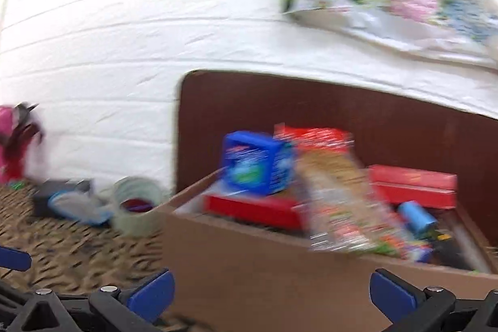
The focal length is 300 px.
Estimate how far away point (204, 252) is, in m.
0.239
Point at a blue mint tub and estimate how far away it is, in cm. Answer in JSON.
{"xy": [256, 167], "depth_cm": 28.1}
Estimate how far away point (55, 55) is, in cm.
48.8
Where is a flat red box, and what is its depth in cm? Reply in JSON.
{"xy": [254, 209], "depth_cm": 27.7}
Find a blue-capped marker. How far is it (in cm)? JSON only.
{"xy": [417, 218], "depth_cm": 28.0}
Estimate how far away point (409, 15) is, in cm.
35.9
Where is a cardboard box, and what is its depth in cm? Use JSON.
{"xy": [266, 268], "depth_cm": 22.8}
